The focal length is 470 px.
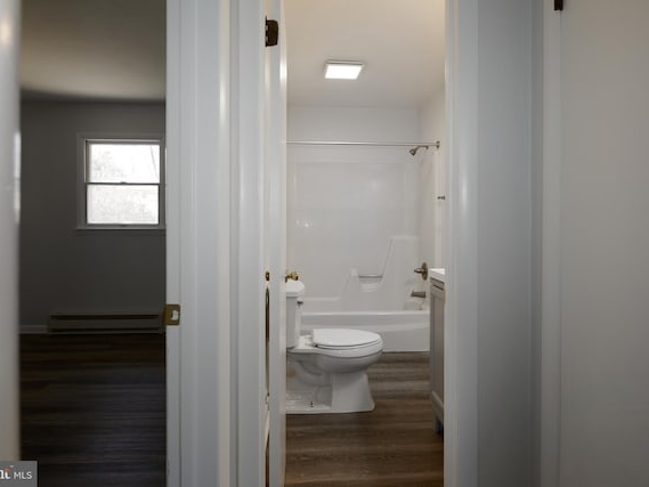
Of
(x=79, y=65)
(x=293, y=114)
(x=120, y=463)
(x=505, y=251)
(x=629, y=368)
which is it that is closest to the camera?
(x=629, y=368)

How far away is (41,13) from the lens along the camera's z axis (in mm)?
3184

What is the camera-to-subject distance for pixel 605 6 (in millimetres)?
1168

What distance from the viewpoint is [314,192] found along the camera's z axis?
16.1 feet

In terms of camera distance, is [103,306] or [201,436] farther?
[103,306]

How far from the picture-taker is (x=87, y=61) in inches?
157

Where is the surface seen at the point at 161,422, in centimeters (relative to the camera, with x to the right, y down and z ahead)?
(-99, 109, 287)

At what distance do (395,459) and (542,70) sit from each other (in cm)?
181

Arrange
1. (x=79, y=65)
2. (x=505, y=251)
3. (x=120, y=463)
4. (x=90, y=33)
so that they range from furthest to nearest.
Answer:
(x=79, y=65)
(x=90, y=33)
(x=120, y=463)
(x=505, y=251)

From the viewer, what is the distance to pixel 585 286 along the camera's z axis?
1.25m

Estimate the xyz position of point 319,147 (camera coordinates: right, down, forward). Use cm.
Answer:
(-5, -99, 489)

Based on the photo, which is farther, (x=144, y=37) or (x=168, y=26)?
(x=144, y=37)

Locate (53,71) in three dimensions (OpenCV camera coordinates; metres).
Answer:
(-2.44, -1.55, 4.23)

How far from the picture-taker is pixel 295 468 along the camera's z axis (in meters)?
2.19

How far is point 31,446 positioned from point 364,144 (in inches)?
129

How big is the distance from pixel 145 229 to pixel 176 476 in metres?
4.38

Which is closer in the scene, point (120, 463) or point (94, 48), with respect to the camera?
point (120, 463)

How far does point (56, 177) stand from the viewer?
5.18 meters

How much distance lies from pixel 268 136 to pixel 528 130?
0.85 m

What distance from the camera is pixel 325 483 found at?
2070 mm

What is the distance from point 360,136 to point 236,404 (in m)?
3.94

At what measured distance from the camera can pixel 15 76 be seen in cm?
27

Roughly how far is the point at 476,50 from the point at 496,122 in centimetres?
23
